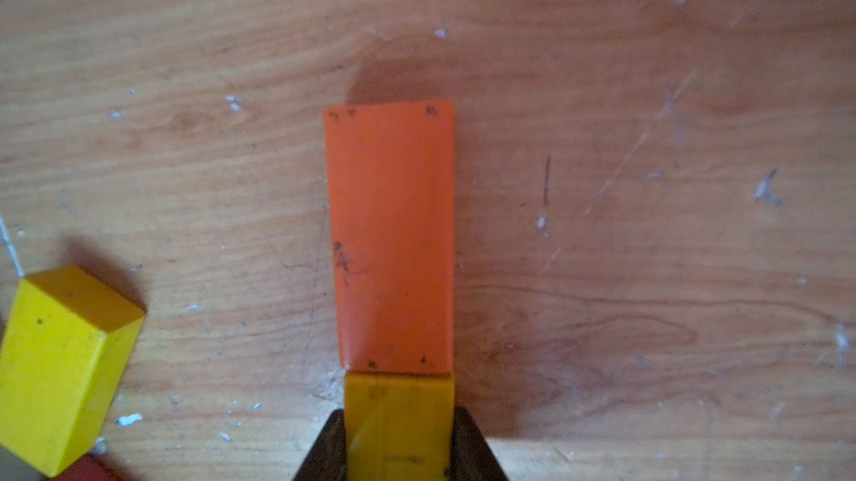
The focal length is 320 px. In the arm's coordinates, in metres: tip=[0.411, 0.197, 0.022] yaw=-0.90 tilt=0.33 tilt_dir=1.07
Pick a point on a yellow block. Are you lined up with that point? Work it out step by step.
Yellow block: at (398, 459)
Where the gripper would land: (402, 425)
Error right in the picture ≈ 0.001 m
Error up in the picture ≈ 0.001 m
Picture right, in the arm's axes = (cos(yaw), sin(yaw)) = (cos(-0.90), sin(-0.90)) = (0.622, -0.783)
Picture up, in the arm's axes = (-sin(yaw), cos(yaw)) = (0.783, 0.622)
Move = error right * picture right + error up * picture up = 0.001 * (0.622, -0.783) + 0.001 * (0.783, 0.622) = (0.001, 0.000) m
New position = tip + move = (0.411, 0.197) + (0.001, 0.000) = (0.412, 0.197) m
Distance to move = sqrt(0.001^2 + 0.000^2) = 0.001 m
Lined up (within 0.02 m)? 0.001 < 0.02, so yes
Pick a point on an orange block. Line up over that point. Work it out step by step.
Orange block: at (390, 234)
Where the gripper would land: (402, 425)
Error right in the picture ≈ -0.001 m
Error up in the picture ≈ 0.055 m
Picture right, in the arm's axes = (cos(yaw), sin(yaw)) = (cos(-0.90), sin(-0.90)) = (0.622, -0.783)
Picture up, in the arm's axes = (-sin(yaw), cos(yaw)) = (0.783, 0.622)
Move = error right * picture right + error up * picture up = -0.001 * (0.622, -0.783) + 0.055 * (0.783, 0.622) = (0.042, 0.035) m
New position = tip + move = (0.411, 0.197) + (0.042, 0.035) = (0.453, 0.232) m
Distance to move = sqrt(0.042^2 + 0.035^2) = 0.055 m
Lined up already (within 0.02 m)? 0.055 >= 0.02, so no
